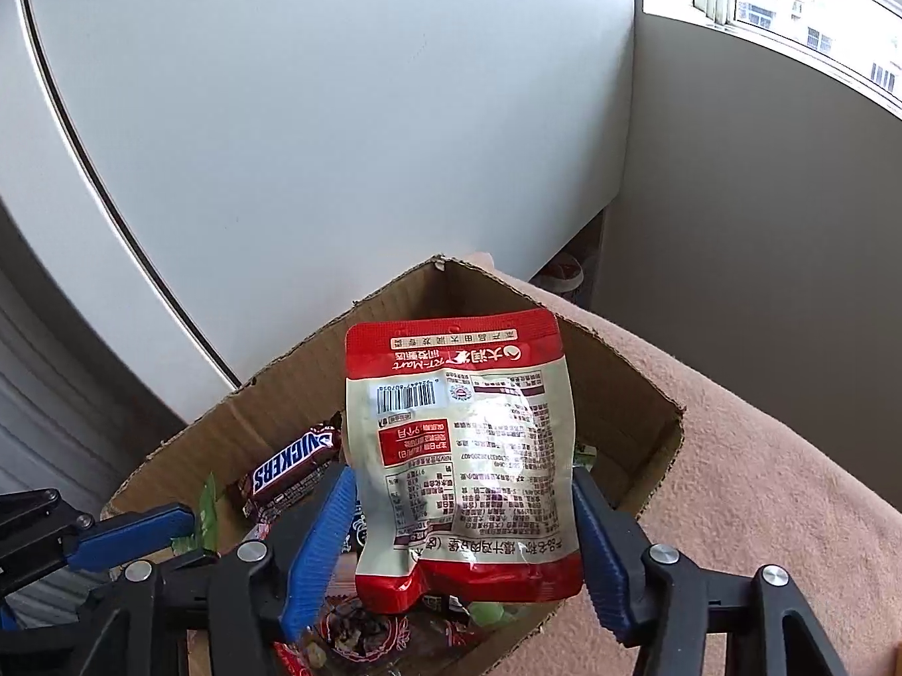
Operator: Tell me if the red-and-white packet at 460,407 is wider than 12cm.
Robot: No.
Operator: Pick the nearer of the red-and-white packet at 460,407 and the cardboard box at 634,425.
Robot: red-and-white packet
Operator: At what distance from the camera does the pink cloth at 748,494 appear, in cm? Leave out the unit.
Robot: 18.2
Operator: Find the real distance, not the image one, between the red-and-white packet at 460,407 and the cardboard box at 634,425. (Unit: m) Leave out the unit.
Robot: 0.108
